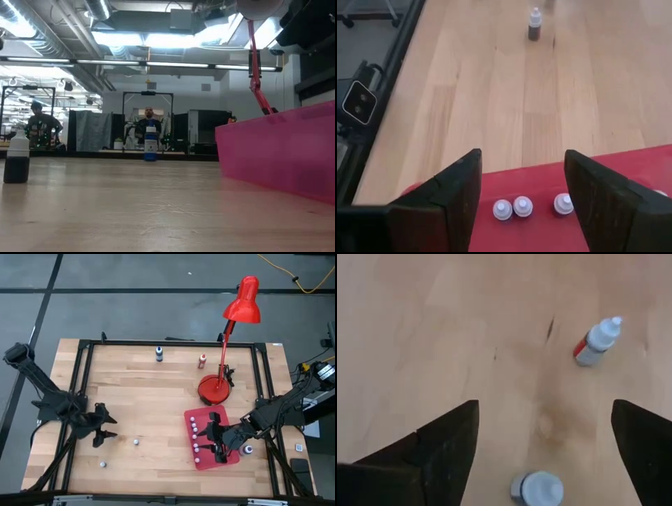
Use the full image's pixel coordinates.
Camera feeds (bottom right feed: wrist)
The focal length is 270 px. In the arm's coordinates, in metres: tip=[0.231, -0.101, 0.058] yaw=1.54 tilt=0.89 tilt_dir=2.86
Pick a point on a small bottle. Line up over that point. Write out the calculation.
Small bottle: at (536, 490)
Spot straight below the gripper: (497, 448)
Error right in the image ≈ 0.013 m
Error up in the image ≈ -0.027 m
Image right, in the arm's axes = (cos(yaw), sin(yaw)) = (cos(1.54), sin(1.54)) = (0.031, 1.000)
Image up, in the arm's axes = (-sin(yaw), cos(yaw)) = (-1.000, 0.031)
Move = error right × image right + error up × image up = 0.013 × (0.031, 1.000) + (-0.027) × (-1.000, 0.031) = (0.027, 0.012) m
New position = tip + move = (0.231, -0.101) + (0.027, 0.012) = (0.258, -0.089) m
Distance to move = √(0.027² + 0.012²) = 0.030 m
Lined up before moving (within 0.02 m)? 0.030 ≥ 0.02, so no
